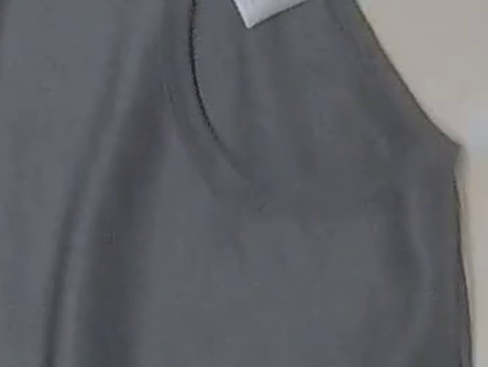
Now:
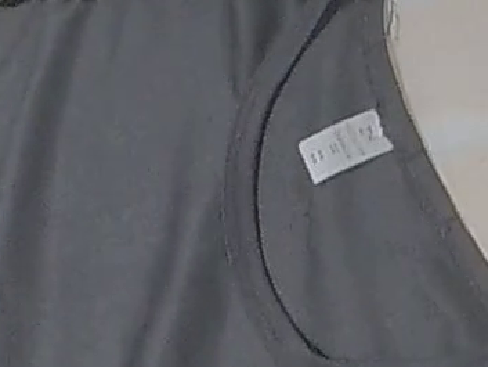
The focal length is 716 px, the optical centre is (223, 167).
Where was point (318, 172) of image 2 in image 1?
[250, 17]
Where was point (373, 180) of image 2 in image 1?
[301, 20]
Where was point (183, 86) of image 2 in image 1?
out of view
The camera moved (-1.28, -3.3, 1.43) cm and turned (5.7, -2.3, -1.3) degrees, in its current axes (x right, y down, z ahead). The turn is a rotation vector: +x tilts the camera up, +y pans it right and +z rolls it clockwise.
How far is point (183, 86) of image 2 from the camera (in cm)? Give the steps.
Same point in image 1: out of view, so can't triangulate
Depth by eye ≈ 32.1 cm
